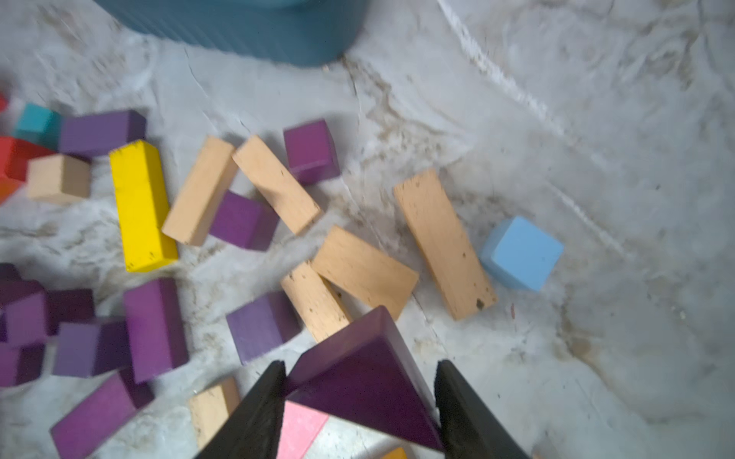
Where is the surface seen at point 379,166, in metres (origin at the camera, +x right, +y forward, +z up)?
(0.013, 0.192, 0.042)

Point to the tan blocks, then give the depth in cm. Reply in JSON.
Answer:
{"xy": [366, 271], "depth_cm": 15.2}

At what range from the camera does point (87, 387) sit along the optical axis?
18.7 centimetres

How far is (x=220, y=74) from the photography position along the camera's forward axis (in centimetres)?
21.8

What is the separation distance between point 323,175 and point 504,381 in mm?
172

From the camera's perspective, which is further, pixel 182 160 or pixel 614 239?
pixel 182 160

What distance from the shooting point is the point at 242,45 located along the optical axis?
0.638 ft

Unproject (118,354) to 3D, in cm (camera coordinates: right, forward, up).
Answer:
(-16.5, 17.4, -8.0)

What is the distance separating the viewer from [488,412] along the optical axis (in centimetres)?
6.8

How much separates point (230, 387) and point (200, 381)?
27 millimetres

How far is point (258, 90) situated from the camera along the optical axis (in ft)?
0.696

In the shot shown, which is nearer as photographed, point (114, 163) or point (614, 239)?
point (614, 239)

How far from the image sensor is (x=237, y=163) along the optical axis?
0.189m

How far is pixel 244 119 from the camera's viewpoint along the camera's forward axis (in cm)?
20.9

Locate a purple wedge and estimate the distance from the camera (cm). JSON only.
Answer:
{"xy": [357, 381], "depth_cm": 8.1}

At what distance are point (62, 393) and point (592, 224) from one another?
1.281 feet

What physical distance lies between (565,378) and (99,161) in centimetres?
37.8

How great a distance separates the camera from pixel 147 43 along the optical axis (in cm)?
23.0
